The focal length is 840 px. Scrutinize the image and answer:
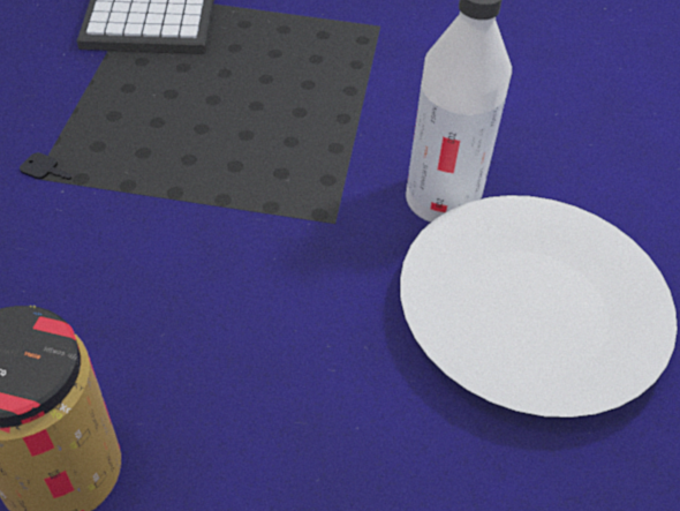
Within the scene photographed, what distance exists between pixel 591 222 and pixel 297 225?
251 millimetres

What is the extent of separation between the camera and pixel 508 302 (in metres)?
0.677

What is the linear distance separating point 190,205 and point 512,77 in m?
0.366

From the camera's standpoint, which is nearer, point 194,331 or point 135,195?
point 194,331

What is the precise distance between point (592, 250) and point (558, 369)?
122 mm

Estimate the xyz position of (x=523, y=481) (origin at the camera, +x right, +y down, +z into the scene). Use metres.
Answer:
(0.127, 0.157, 0.582)

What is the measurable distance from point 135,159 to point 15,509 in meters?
0.343

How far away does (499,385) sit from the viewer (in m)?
0.614

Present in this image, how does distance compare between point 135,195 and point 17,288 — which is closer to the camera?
point 17,288

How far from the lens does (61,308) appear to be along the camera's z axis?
0.661 meters

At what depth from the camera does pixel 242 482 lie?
57.4 centimetres

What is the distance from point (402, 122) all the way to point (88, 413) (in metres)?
0.447

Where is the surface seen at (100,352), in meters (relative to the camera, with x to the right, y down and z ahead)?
(-0.180, 0.073, 0.636)

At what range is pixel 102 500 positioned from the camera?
1.816 ft

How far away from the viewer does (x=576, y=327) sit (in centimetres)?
66.4

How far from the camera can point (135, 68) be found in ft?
2.806

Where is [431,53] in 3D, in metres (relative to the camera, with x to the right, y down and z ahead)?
(0.070, -0.153, 0.639)

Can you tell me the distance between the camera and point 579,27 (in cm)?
93.5

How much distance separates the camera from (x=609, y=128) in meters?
0.826

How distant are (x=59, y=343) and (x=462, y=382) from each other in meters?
0.281
